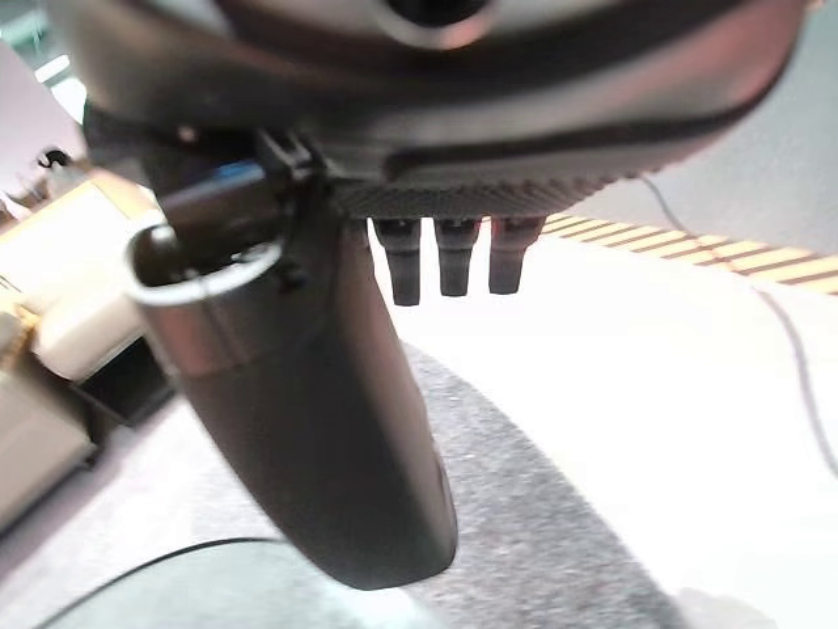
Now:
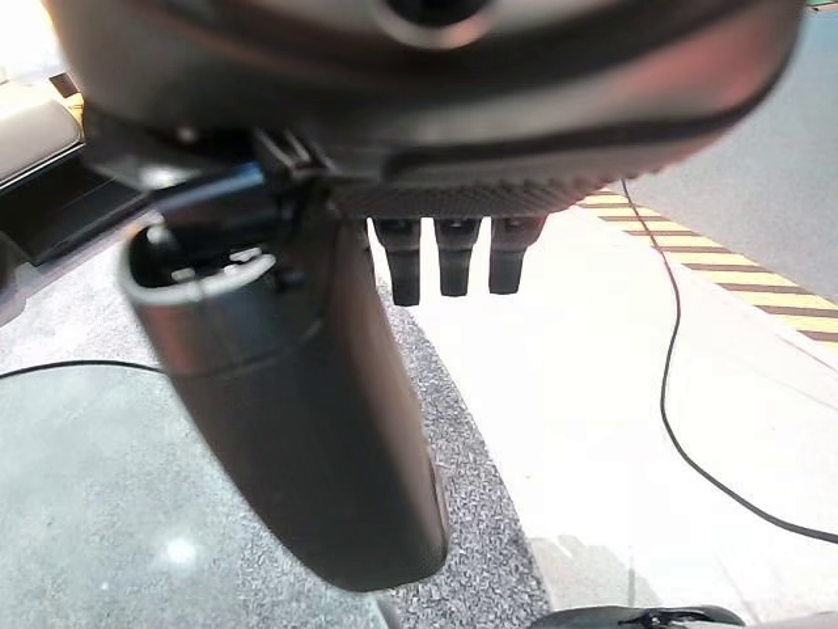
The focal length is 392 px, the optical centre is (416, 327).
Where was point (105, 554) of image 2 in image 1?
out of view
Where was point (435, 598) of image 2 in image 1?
out of view
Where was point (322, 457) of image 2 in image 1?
on the gripper
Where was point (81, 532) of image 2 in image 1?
out of view
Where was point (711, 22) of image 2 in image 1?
on the gripper
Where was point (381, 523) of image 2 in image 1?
on the gripper
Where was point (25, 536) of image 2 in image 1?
out of view
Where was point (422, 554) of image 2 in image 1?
on the gripper
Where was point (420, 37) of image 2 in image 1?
on the gripper
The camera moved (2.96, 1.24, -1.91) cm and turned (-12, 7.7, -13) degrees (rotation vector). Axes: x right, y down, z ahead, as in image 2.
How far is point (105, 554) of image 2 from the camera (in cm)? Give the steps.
In image 1: out of view, so can't triangulate
Depth by eye ≈ 53.1 cm
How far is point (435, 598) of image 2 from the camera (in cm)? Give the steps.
In image 1: out of view, so can't triangulate
Depth by eye ≈ 45.7 cm
